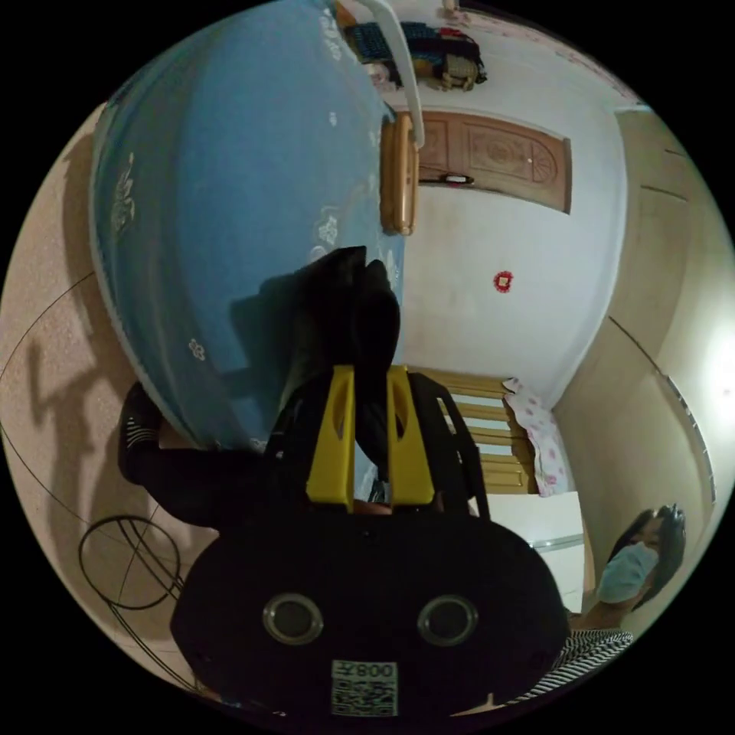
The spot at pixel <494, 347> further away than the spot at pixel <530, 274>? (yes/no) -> Yes.
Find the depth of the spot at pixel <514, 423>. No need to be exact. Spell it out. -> Two hundred fifty centimetres.
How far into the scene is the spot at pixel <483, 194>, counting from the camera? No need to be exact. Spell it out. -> One hundred sixty-two centimetres.
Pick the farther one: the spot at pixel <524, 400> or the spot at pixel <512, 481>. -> The spot at pixel <524, 400>.
